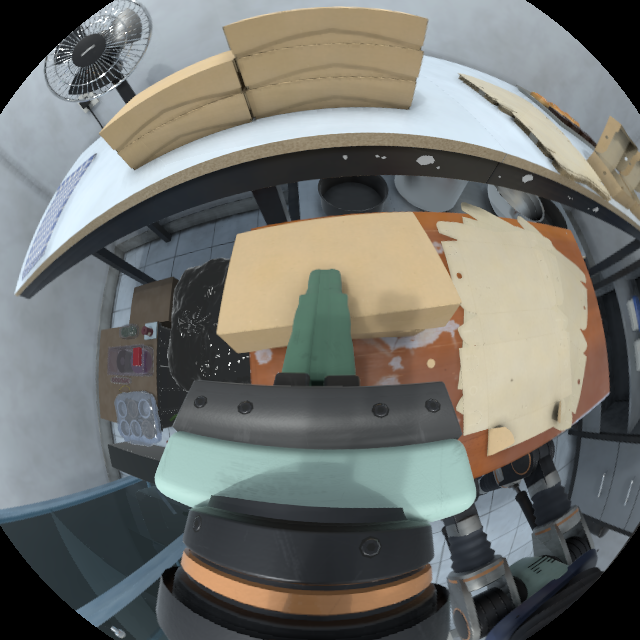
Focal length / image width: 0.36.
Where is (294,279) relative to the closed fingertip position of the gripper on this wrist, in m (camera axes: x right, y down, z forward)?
(-0.024, -0.003, 0.014)

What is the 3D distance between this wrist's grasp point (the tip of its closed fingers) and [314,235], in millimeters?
64

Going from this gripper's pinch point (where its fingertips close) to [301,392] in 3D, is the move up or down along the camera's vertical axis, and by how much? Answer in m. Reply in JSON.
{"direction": "down", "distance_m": 0.050}

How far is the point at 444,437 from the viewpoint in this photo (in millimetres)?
47

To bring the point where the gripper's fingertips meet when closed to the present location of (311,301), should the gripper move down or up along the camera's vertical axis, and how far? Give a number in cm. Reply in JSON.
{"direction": "down", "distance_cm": 2.0}

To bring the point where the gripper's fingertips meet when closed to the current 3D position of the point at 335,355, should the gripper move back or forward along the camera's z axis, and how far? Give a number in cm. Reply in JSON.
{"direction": "back", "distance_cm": 7.8}

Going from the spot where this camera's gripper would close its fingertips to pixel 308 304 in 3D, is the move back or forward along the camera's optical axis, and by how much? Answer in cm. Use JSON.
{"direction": "back", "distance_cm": 4.5}

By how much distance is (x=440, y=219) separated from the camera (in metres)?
0.31

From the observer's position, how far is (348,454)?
4.6 cm

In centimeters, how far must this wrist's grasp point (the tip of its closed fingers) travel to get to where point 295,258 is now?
4.3

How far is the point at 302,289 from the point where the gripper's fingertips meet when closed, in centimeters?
2.0

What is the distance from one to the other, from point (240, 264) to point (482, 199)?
3.051ft

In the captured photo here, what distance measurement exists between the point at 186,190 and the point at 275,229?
0.13 metres

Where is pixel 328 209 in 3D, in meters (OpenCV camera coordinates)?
(0.025, -0.322, 0.616)

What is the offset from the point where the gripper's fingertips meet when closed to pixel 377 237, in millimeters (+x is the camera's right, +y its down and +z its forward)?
(48, -46, 30)

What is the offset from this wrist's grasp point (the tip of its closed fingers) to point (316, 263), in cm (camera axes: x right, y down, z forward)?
(-0.7, -1.7, 2.0)

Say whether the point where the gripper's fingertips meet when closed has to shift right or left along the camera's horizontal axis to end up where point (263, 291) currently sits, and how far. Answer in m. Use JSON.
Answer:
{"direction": "left", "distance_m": 0.049}

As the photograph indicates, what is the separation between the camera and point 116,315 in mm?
1012

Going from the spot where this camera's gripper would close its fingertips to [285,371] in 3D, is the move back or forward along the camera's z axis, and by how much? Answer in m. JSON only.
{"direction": "back", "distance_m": 0.083}

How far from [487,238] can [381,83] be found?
0.939 feet
